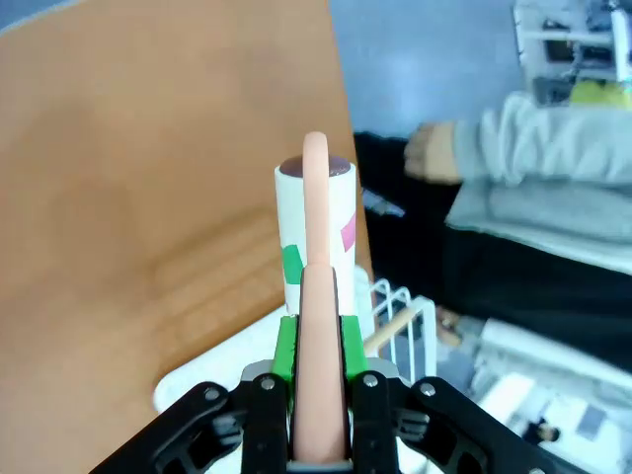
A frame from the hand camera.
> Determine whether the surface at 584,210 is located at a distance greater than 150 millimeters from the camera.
Yes
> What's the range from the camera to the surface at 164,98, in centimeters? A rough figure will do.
28 centimeters
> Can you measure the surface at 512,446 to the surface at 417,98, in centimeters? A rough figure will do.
171 centimeters
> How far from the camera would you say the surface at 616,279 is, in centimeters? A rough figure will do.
35 centimeters
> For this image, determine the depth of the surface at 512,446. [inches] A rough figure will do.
3 inches
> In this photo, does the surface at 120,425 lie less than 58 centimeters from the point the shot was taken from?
Yes
